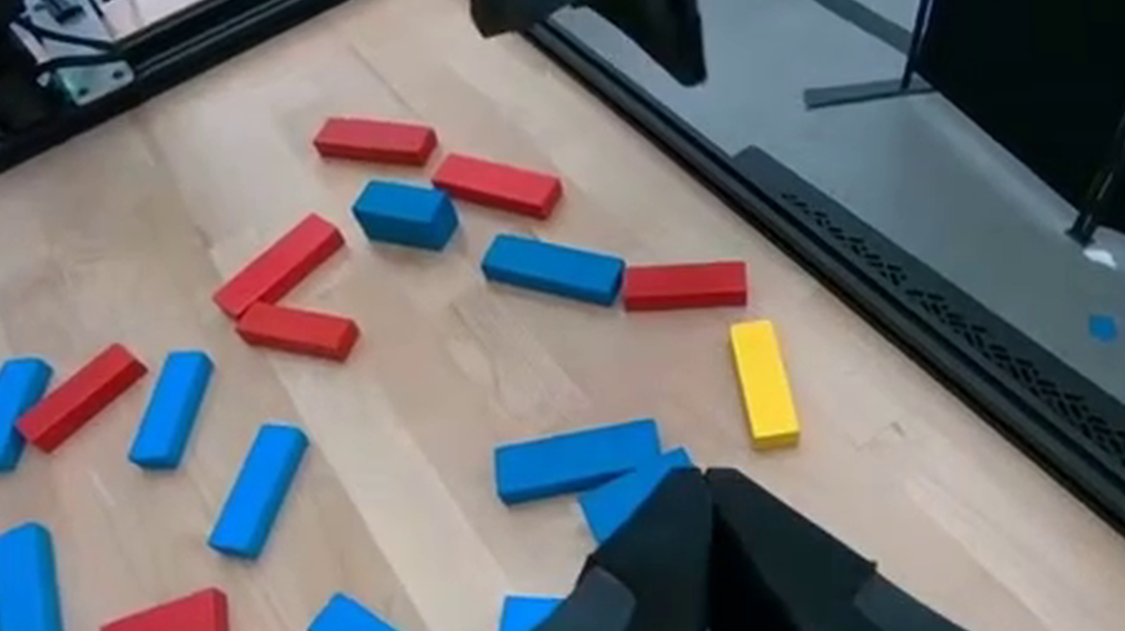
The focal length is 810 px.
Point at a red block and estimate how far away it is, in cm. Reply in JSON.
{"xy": [116, 369], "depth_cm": 51.5}
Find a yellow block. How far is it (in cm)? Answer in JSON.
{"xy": [757, 354], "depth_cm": 46.6}
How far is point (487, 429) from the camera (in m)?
0.476
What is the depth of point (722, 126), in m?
1.845
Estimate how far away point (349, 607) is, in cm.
41.1
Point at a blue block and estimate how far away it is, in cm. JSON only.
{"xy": [544, 466], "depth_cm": 44.2}
